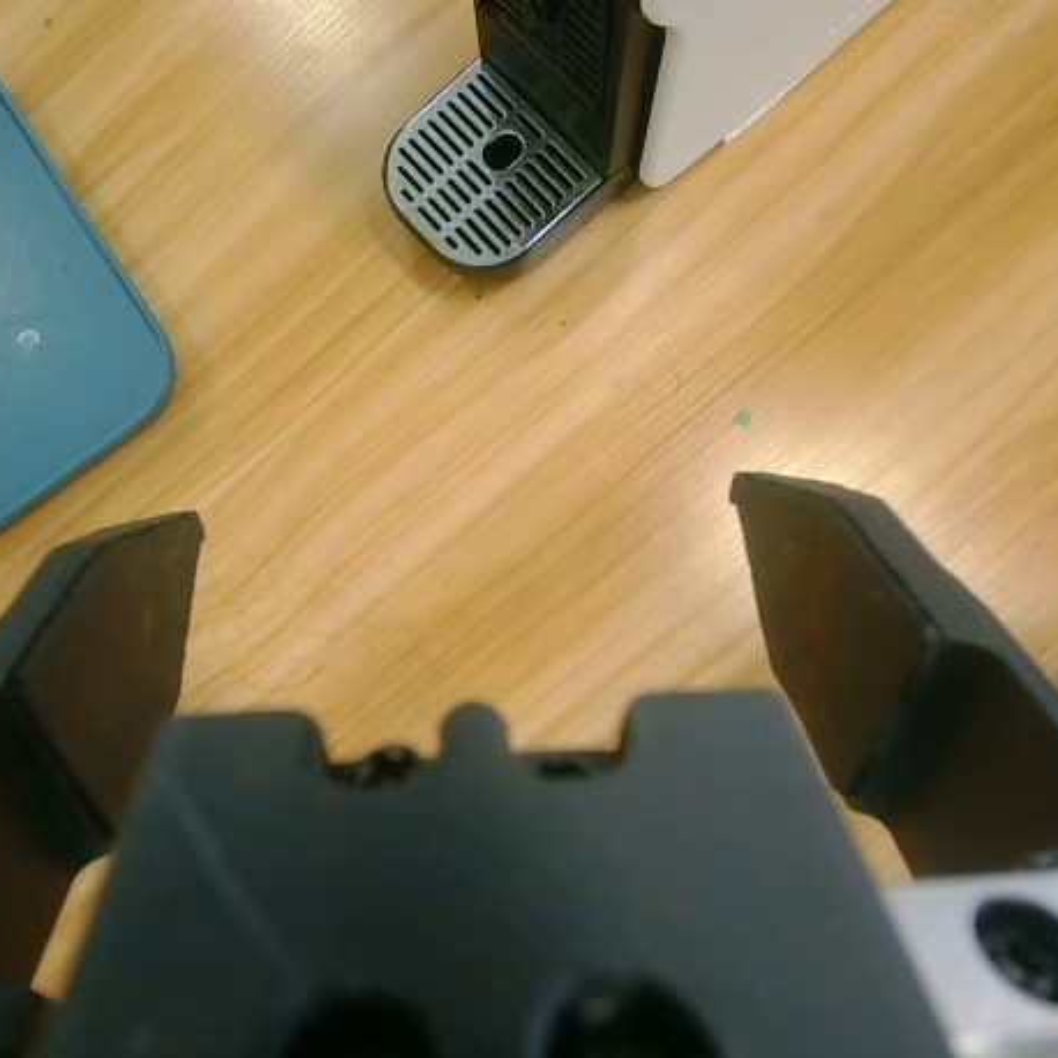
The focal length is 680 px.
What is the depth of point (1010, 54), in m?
0.310
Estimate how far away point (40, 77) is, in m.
0.362
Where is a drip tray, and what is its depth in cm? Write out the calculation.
Pixel: (483, 176)
Edge pixels: (417, 113), (543, 239)
Size in the image = sqrt((543 - 417)**2 + (239 - 113)**2) = 178 px
Physical size ~ 8.3 cm
Distance = focal length * physical size / size in the image = 680 * 8.3 / 178 = 31.7 cm
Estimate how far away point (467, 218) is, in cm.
30.4
